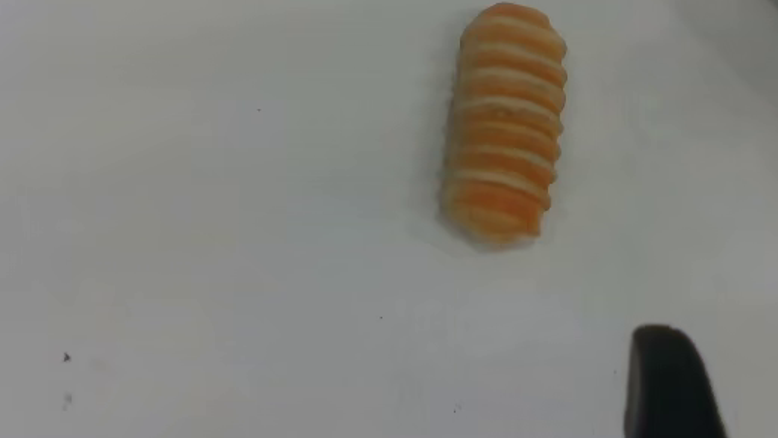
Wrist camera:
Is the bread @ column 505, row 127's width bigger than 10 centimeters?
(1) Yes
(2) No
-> 2
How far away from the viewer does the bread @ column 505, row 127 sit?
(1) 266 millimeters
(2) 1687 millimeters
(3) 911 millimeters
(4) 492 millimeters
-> 4
